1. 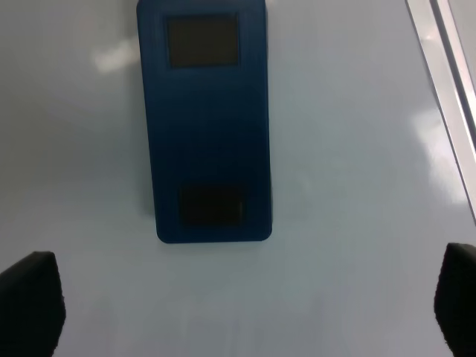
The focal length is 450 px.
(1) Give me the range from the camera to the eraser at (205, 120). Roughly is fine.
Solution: About 0.20 meters
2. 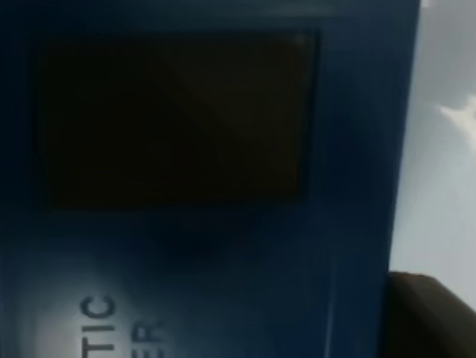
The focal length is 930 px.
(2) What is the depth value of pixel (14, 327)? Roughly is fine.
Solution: About 0.11 meters
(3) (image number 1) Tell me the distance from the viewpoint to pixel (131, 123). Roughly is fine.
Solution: About 0.22 meters
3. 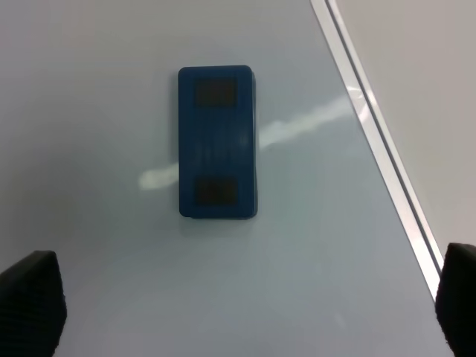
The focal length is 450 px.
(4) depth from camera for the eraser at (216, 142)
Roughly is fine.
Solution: About 0.32 meters
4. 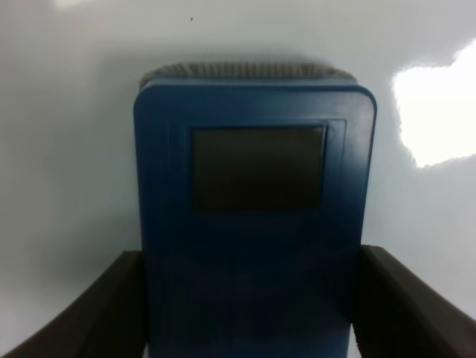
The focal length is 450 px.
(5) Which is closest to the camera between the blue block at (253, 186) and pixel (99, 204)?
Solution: The blue block at (253, 186)
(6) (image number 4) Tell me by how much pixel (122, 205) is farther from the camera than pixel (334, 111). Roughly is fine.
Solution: About 0.03 meters
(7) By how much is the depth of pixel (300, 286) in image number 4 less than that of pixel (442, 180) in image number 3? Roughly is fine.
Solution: 0.22 meters
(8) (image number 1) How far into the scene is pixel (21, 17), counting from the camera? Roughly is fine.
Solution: About 0.21 meters
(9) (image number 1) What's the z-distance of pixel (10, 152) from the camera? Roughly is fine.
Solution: About 0.23 meters
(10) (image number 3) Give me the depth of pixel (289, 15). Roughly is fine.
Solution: About 0.36 meters
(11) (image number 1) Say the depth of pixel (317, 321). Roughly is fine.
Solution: About 0.23 meters
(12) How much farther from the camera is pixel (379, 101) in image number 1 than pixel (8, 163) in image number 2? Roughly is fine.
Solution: 0.12 meters
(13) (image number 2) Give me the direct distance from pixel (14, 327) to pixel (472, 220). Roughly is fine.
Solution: About 0.07 meters
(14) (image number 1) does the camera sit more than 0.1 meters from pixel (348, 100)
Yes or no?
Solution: Yes
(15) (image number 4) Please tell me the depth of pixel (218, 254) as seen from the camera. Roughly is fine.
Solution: About 0.11 meters
